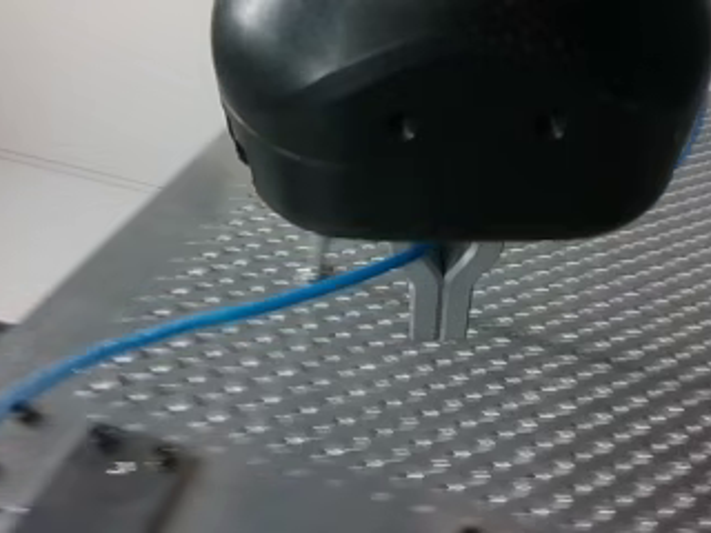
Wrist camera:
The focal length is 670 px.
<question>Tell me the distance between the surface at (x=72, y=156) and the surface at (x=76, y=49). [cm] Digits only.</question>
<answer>29</answer>
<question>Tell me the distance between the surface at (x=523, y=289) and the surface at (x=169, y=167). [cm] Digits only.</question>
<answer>138</answer>
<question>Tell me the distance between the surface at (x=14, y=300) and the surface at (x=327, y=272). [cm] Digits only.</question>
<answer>117</answer>
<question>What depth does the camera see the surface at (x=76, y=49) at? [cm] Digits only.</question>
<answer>155</answer>
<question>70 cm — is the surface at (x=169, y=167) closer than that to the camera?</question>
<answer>No.</answer>
